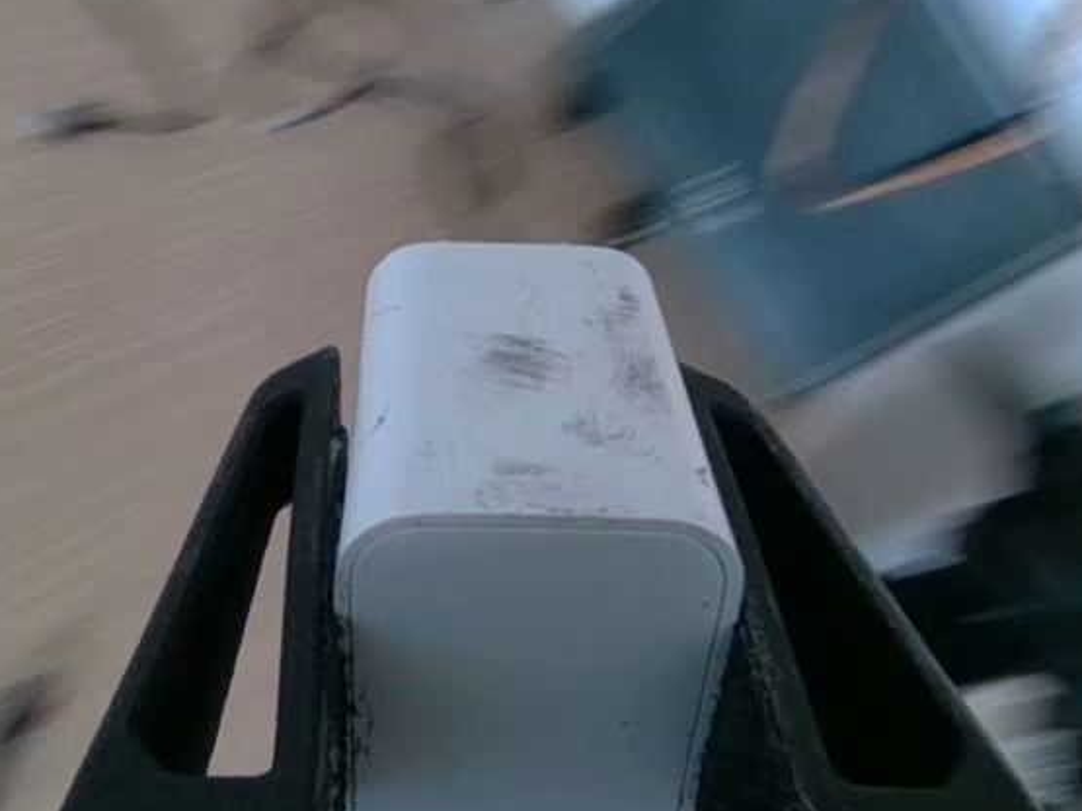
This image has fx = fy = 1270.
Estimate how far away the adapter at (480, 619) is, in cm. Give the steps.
True size ~ 2.9 cm
Edge pixels: (342, 615), (734, 628)
Size in pixels = sqrt((734 - 342)**2 + (628 - 615)**2) = 392 px
Distance from the camera = focal length * true size / size in pixels = 1270 * 2.9 / 392 = 9.4 cm
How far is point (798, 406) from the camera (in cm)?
98.3
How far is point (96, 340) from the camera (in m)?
0.58
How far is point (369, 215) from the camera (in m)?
0.78
